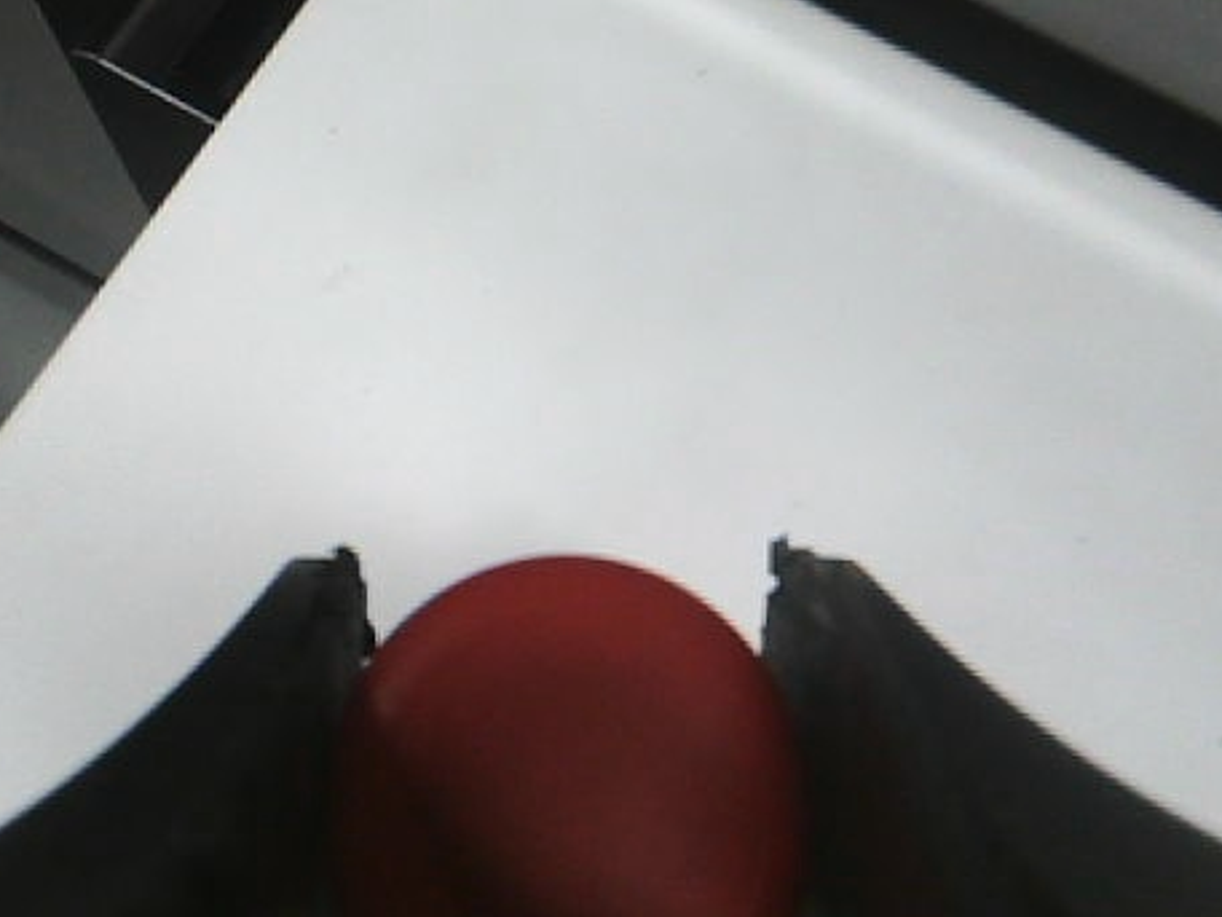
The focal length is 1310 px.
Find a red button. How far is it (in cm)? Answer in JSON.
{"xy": [566, 835], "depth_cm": 9.8}
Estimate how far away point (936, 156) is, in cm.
24.0
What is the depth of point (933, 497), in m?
0.221
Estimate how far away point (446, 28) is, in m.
0.241
